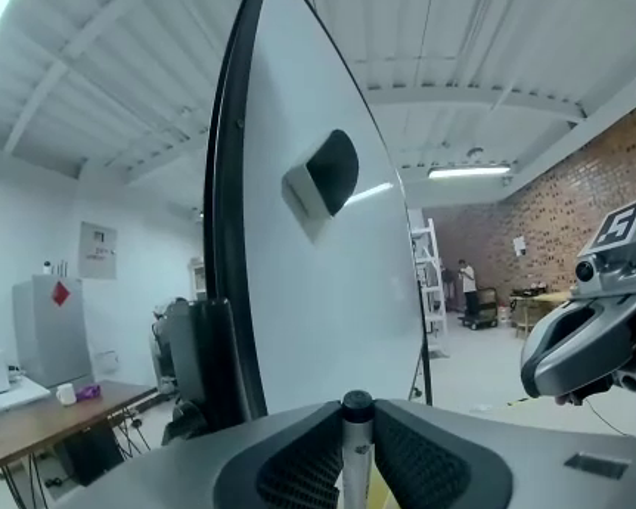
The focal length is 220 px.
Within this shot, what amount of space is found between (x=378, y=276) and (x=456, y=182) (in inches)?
153.72

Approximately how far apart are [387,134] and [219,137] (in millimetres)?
2951

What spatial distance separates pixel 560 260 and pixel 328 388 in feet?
12.444

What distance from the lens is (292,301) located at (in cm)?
16.4

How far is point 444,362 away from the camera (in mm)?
2361

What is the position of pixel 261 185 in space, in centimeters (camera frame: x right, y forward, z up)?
(-4.0, 15.9, 4.9)

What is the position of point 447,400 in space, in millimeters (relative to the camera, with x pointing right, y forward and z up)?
(1135, 1507, -1304)

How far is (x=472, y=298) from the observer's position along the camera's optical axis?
3776 mm

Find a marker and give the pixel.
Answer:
(356,464)

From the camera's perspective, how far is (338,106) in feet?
1.197

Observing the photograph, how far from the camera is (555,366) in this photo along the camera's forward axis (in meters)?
0.076

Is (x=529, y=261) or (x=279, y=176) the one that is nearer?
(x=279, y=176)

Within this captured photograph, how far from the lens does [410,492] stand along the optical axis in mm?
49

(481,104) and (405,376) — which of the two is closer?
(405,376)

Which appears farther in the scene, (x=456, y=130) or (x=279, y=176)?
(x=456, y=130)

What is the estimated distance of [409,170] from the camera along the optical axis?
11.042ft

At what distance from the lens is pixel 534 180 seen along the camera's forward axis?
7.943 feet

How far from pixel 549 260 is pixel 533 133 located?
1.863 meters
